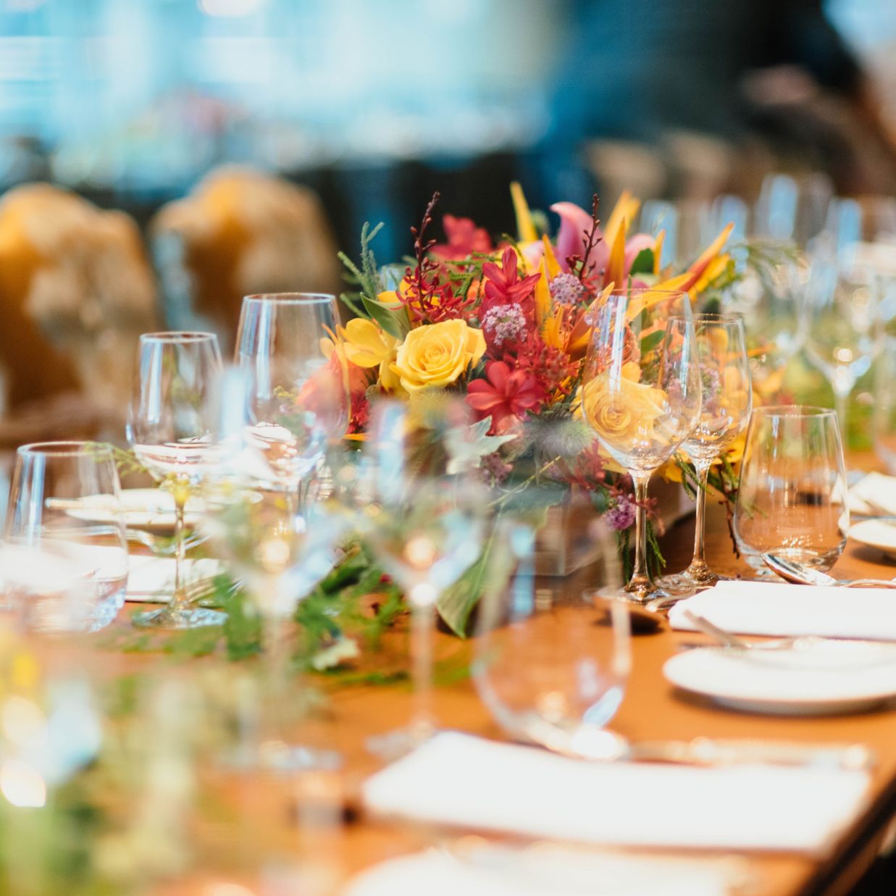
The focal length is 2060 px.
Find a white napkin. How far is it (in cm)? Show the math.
Pixel: (617, 797)
Opposite edges: (366, 782), (857, 811)
Span in pixels = √((857 − 366)² + (811 − 782)²) = 492 px
Actual span ≈ 23.6 cm
Depth = focal length × actual span / span in pixels = 2060 × 23.6 / 492 = 98.8 cm
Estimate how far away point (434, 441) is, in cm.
114.8
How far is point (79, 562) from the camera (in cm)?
117.1
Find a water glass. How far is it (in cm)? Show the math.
Pixel: (550, 654)
Opposite edges: (511, 524), (582, 755)
Span in pixels = √((582 − 511)² + (755 − 524)²) = 242 px
Actual span ≈ 11.8 cm
Depth = focal length × actual span / span in pixels = 2060 × 11.8 / 242 = 100.4 cm
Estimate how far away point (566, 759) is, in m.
1.032
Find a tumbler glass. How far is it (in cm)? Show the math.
Pixel: (793, 487)
Opposite edges: (791, 559), (794, 405)
Span in pixels = √((794 − 791)² + (559 − 405)²) = 154 px
Actual span ≈ 10.1 cm
Depth = focal length × actual span / span in pixels = 2060 × 10.1 / 154 = 135.1 cm
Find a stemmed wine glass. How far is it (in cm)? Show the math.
Pixel: (267, 567)
Opposite edges: (237, 369), (291, 766)
Span in pixels = √((291 − 237)² + (766 − 369)²) = 401 px
Actual span ≈ 21.4 cm
Depth = focal length × actual span / span in pixels = 2060 × 21.4 / 401 = 109.9 cm
